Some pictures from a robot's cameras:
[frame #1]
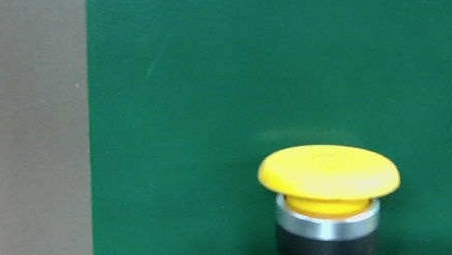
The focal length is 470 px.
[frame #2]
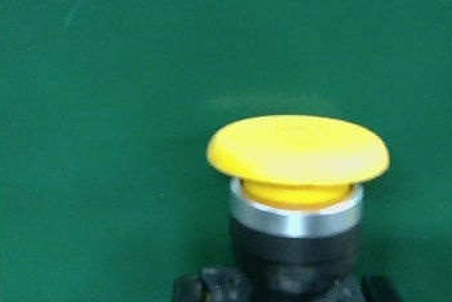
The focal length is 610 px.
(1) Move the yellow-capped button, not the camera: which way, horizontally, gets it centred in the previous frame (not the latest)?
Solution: Left
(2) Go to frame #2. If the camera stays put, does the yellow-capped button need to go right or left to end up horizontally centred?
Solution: Left
